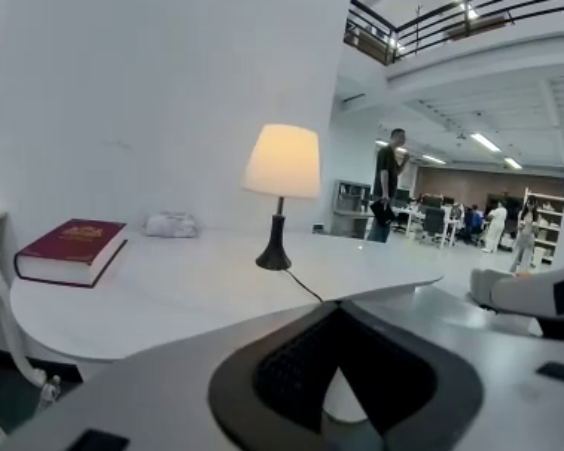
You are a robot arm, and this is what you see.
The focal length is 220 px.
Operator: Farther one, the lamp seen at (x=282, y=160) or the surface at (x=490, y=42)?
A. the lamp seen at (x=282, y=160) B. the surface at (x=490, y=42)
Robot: B
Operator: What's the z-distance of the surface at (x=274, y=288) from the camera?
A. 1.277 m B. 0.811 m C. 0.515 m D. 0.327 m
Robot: C
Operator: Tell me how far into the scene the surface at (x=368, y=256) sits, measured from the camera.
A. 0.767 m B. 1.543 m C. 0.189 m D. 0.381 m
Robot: A
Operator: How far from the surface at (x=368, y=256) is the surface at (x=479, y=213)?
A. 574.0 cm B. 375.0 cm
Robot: A
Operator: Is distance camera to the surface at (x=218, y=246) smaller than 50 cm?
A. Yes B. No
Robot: B
